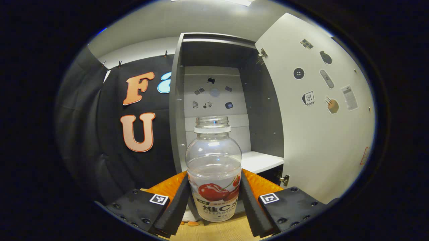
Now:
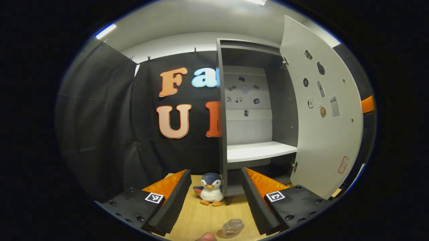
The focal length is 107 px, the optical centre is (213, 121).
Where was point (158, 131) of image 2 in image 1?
[123, 143]
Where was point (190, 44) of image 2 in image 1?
[163, 47]
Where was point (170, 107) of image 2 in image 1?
[133, 117]
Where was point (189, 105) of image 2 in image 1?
[153, 114]
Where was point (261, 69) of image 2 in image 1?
[235, 69]
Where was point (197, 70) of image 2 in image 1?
[164, 74]
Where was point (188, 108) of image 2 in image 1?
[151, 118]
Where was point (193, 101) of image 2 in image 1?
[158, 109]
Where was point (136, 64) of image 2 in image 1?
[108, 70]
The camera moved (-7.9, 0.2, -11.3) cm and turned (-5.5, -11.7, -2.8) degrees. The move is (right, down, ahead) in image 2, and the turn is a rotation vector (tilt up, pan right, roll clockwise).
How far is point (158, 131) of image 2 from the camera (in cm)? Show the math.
Match in image 1: (123, 143)
Lens distortion: too large to triangulate
Estimated depth ≈ 84.6 cm
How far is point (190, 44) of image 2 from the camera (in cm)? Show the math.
Match in image 1: (163, 47)
Lens distortion: too large to triangulate
Estimated depth ≈ 92.1 cm
